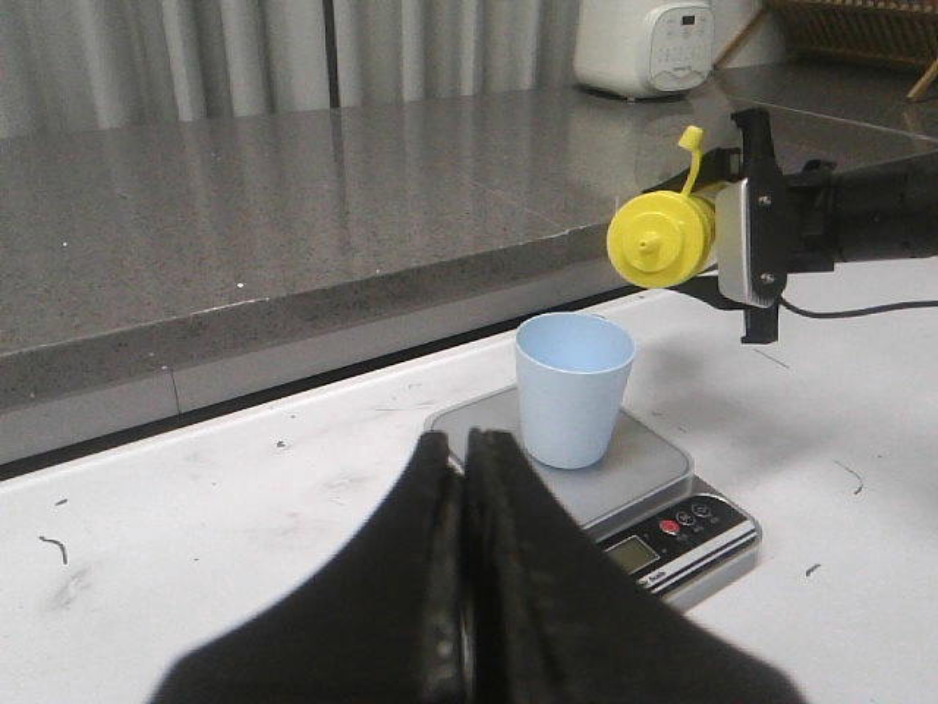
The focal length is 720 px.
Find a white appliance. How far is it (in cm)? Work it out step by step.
Location: (645, 44)
Edge pixels: (575, 49), (714, 49)
Span in the image = 714 − 575 = 139 px
Real span ≈ 23.9 cm
Depth = focal length × real span / span in the image = 720 × 23.9 / 139 = 123.8 cm
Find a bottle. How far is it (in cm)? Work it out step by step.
Location: (660, 239)
Edge pixels: (649, 192), (713, 246)
Span in the image = √((713 − 649)² + (246 − 192)²) = 84 px
Real span ≈ 5.2 cm
Depth = focal length × real span / span in the image = 720 × 5.2 / 84 = 44.6 cm
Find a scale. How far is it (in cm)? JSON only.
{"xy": [666, 474], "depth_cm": 47.3}
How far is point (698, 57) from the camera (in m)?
1.244
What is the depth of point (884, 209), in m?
0.421
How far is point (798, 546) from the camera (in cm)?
46.7
